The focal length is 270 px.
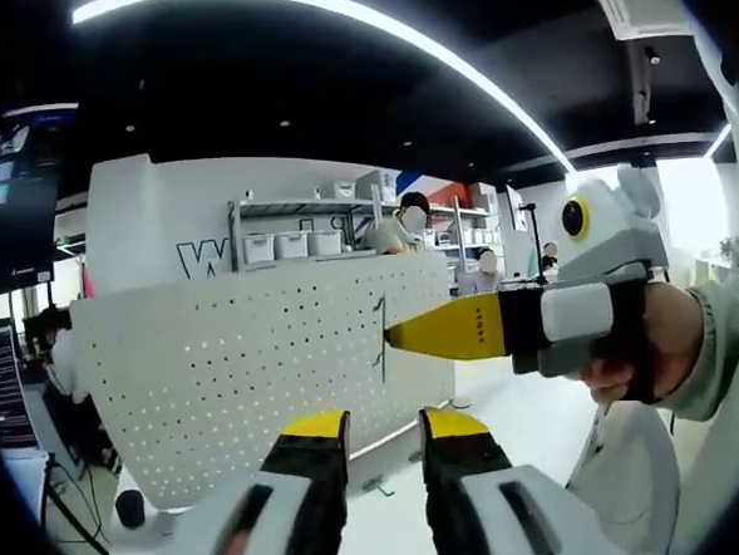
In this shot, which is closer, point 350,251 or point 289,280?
point 289,280

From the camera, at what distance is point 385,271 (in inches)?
18.93

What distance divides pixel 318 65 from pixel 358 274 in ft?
7.127

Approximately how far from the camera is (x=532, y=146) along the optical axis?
11.374ft

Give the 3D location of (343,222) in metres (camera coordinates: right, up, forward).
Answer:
(-0.337, 0.694, 3.330)

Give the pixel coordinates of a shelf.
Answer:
(304,209)

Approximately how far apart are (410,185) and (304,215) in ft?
6.709

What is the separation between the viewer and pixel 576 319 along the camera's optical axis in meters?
0.079

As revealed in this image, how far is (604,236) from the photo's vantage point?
0.334 feet

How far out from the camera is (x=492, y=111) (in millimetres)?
2551

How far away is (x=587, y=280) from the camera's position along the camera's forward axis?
8.3 centimetres

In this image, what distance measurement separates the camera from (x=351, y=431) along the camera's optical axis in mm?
424

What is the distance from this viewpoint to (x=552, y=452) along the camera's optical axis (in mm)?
303

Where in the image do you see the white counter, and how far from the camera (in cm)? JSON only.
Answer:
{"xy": [515, 420], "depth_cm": 43.9}

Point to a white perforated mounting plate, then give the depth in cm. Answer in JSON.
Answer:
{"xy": [226, 362], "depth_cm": 31.6}

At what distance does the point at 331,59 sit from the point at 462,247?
298.6cm

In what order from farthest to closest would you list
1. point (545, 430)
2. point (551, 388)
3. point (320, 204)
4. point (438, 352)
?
1. point (320, 204)
2. point (551, 388)
3. point (545, 430)
4. point (438, 352)

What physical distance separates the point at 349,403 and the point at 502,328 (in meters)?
0.399

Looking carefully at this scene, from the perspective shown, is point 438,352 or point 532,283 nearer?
point 438,352

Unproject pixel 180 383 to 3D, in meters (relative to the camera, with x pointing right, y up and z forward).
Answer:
(-0.260, -0.140, 0.272)

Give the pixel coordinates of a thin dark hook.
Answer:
(382,357)
